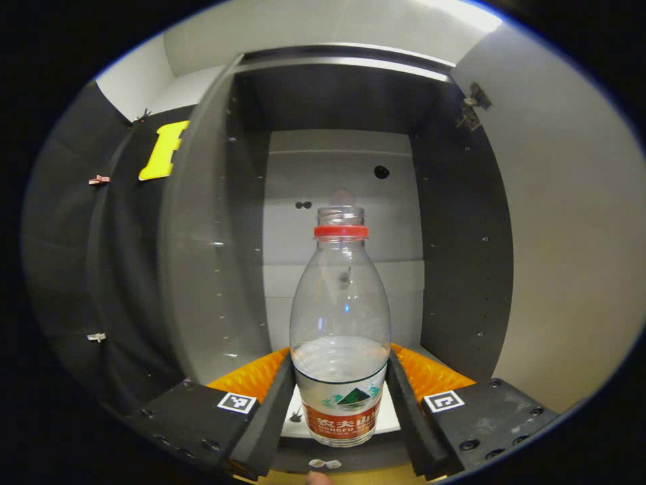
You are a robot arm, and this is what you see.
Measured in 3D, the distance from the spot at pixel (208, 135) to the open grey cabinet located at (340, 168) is 13 inches.
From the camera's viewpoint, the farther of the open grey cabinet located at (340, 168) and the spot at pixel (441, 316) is the open grey cabinet located at (340, 168).
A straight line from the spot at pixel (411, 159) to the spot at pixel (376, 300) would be 20 inches long.
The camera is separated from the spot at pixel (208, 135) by 8 inches.
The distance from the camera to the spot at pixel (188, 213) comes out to 7 inches.
